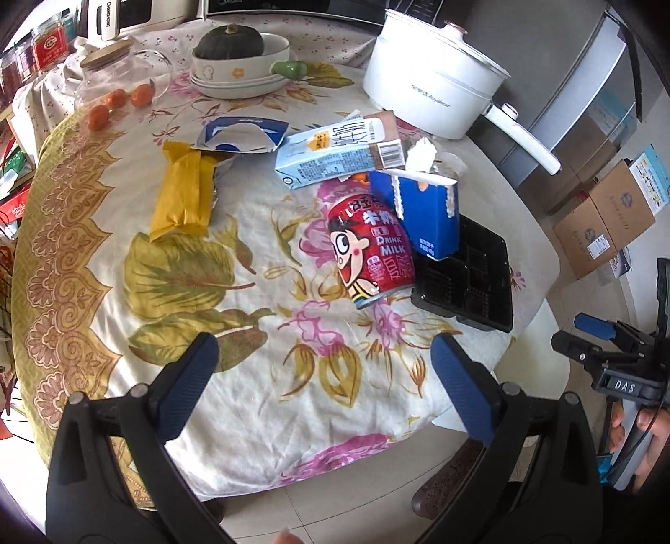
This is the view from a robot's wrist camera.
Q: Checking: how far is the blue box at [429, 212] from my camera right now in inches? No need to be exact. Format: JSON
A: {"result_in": 7}
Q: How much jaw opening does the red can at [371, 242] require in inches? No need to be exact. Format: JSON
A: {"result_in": 2}
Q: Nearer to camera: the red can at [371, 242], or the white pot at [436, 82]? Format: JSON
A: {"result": "red can"}
